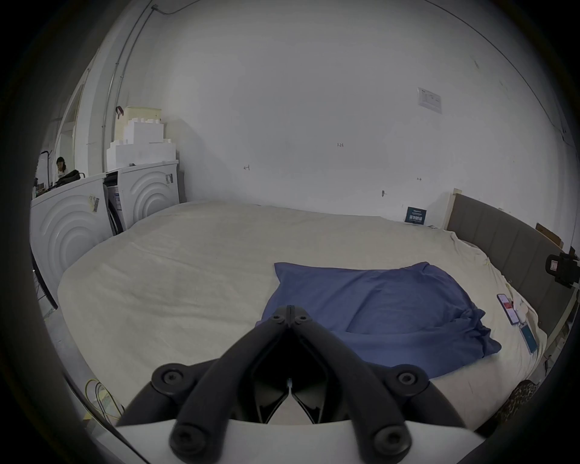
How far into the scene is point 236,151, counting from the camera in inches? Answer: About 44.3 inches from the camera.
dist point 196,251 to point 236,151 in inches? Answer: Approximately 34.8 inches.
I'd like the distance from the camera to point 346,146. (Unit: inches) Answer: Looks like 39.0 inches.
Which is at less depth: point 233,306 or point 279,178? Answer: Point 233,306 is nearer.
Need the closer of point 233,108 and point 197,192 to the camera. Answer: It looks like point 233,108 is nearer.
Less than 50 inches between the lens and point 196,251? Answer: Yes
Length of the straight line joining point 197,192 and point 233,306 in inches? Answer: Roughly 50.1 inches.
